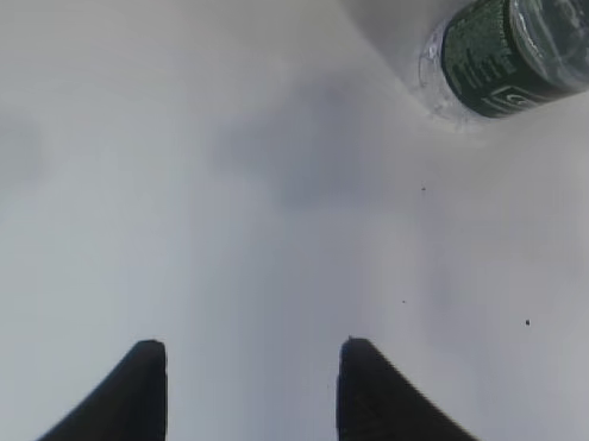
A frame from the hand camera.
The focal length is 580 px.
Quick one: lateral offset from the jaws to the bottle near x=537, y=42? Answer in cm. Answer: right: 11.1
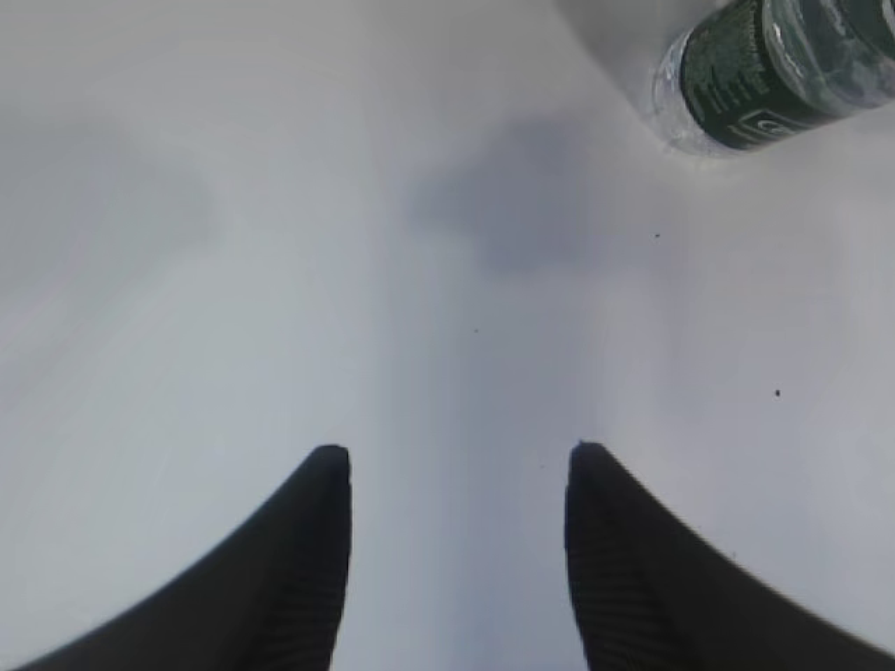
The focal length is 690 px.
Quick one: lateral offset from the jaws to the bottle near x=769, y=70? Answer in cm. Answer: right: 10.6
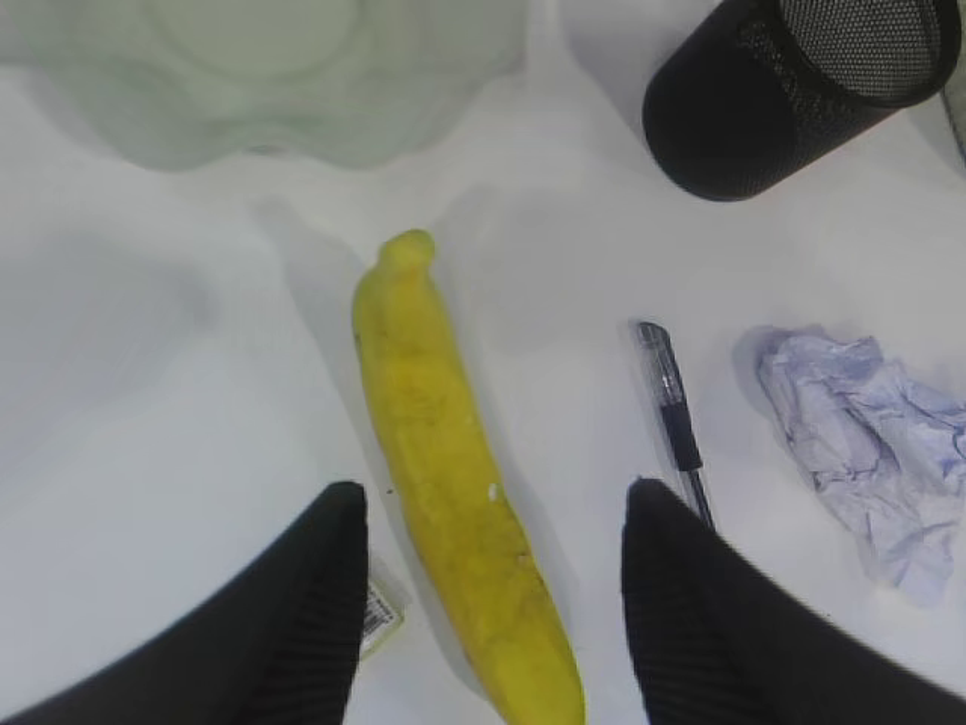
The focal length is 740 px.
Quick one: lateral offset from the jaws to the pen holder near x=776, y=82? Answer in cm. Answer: right: 10.2
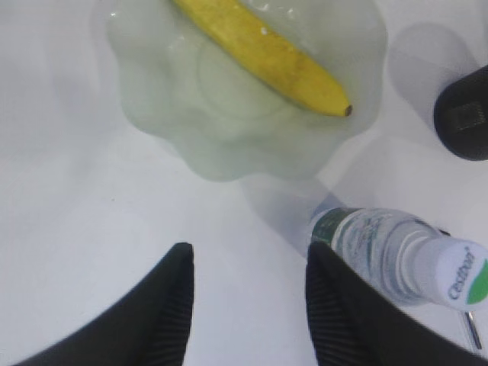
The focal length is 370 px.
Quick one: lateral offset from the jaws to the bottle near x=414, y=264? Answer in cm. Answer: right: 7.8
